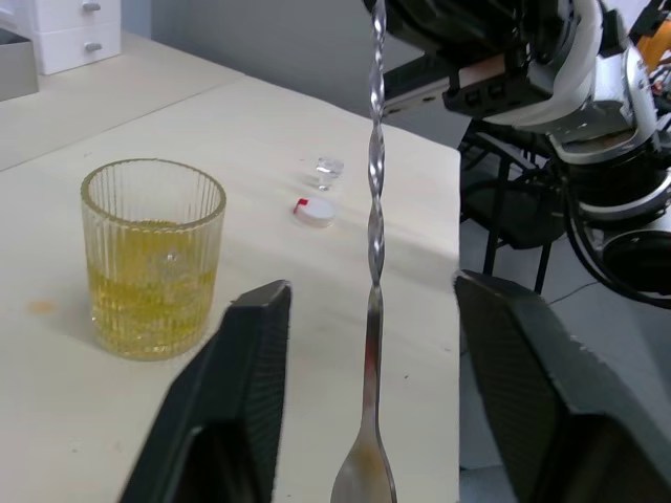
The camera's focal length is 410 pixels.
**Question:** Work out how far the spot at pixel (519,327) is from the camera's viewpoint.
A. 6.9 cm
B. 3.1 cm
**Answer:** A.

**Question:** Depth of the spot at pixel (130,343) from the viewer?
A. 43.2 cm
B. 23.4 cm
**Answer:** B.

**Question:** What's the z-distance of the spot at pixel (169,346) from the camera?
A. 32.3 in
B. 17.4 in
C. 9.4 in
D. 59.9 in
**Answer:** C.

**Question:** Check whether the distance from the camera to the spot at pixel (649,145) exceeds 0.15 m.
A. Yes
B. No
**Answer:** A.

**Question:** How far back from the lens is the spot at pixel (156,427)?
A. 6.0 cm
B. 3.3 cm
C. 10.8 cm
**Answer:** A.

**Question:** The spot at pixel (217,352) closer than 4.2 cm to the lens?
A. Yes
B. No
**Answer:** B.

